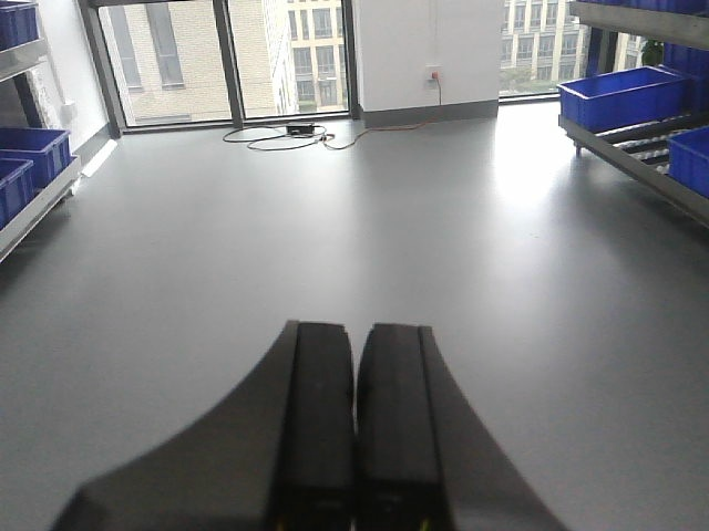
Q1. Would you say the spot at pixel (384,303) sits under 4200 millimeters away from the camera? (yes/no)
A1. yes

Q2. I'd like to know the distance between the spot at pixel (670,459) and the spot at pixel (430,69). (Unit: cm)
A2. ~282.8 centimeters

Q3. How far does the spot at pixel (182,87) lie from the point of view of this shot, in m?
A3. ~3.766 meters

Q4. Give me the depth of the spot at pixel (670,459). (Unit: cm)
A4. ~115.4 centimeters

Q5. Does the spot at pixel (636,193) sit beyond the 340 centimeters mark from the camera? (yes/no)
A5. no

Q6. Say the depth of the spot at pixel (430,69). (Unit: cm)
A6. ~351.1 centimeters

